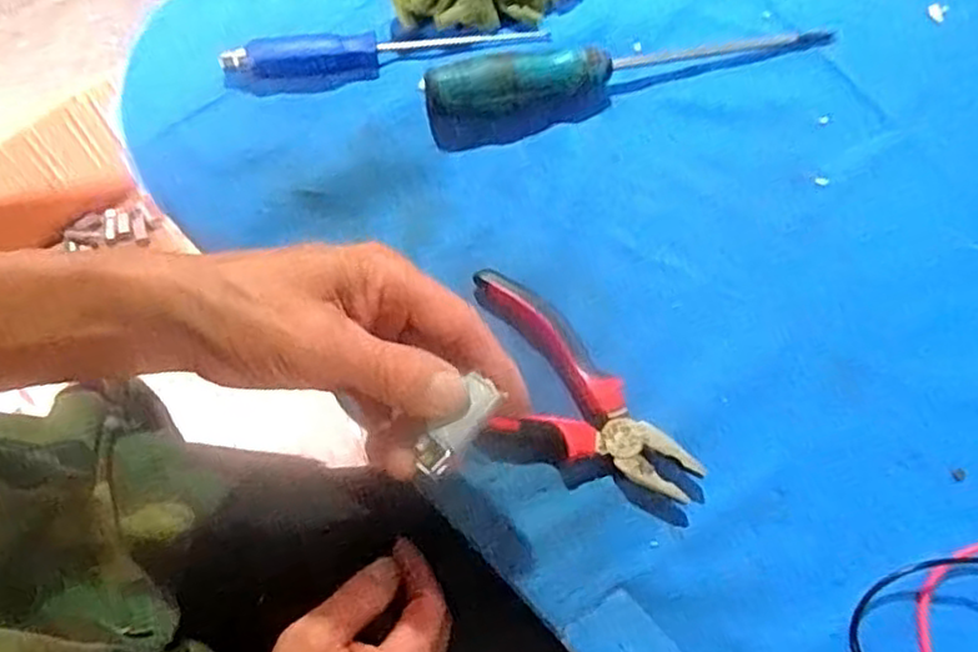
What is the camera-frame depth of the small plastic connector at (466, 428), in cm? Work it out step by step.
Edges: (492, 382), (423, 474)
True span across the view ~ 4.9 cm
Apparent span = sqrt((492 - 423)**2 + (474 - 382)**2) = 115 px
Focal length ~ 790 px
Distance = focal length * true span / apparent span = 790 * 4.9 / 115 = 33.7 cm
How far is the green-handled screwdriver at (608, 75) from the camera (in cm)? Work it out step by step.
Edges: (425, 95), (834, 39)
True span across the view ~ 24.1 cm
Apparent span = sqrt((834 - 425)**2 + (95 - 39)**2) = 413 px
Distance = focal length * true span / apparent span = 790 * 24.1 / 413 = 46.1 cm
